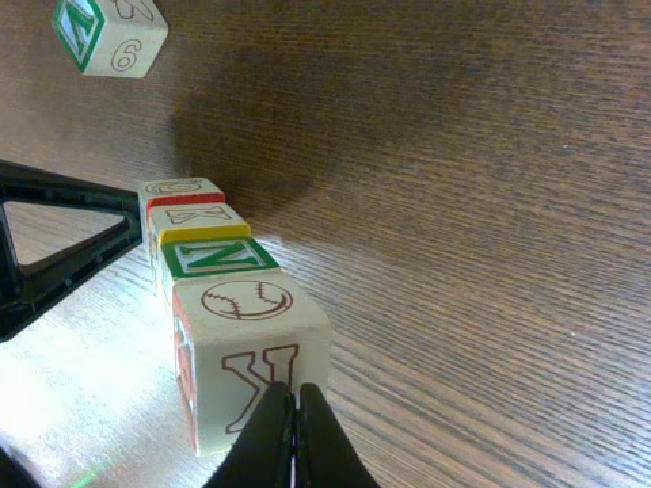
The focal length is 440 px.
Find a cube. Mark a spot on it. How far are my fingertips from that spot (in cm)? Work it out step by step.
Where the fingertips would meet: at (289, 404), depth ~ 9.5 cm
Cube: at (111, 31), depth ~ 17.2 cm
Forward = object depth - fingertip depth = 17.2 - 9.5 = 7.7 cm
Right of the fingertips ~ -7.0 cm
Down from the fingertips ~ -11.8 cm
Total distance = sqrt(forward**2 + right**2 + down**2) = sqrt(7.7**2 + (-7.0)**2 + (-11.8)**2) = 15.7 cm
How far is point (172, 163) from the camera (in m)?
0.210
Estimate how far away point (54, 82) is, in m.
0.255
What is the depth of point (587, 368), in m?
0.124
